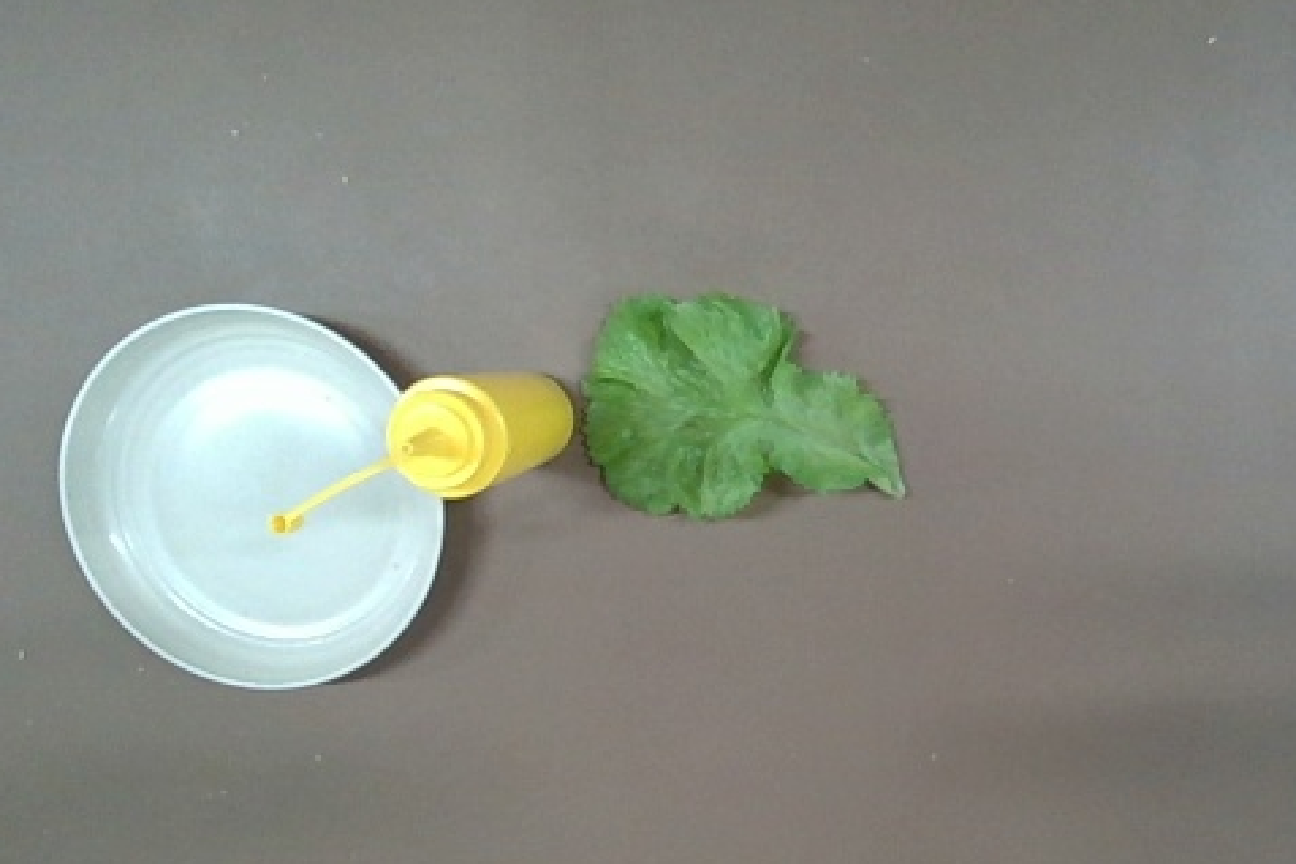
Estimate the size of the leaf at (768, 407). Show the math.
True span ≈ 15.1 cm
Edge pixels: (588, 407), (884, 407)
Apparent span = 884 − 588 = 296 px
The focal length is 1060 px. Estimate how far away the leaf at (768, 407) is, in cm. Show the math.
Depth = focal length × true span / apparent span = 1060 × 15.1 / 296 = 54.1 cm
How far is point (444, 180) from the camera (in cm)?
52.3
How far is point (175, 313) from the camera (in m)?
0.539
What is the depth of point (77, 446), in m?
0.531
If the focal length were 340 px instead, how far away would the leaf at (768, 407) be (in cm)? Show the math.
Depth = focal length × true span / apparent span = 340 × 15.1 / 296 = 17.3 cm
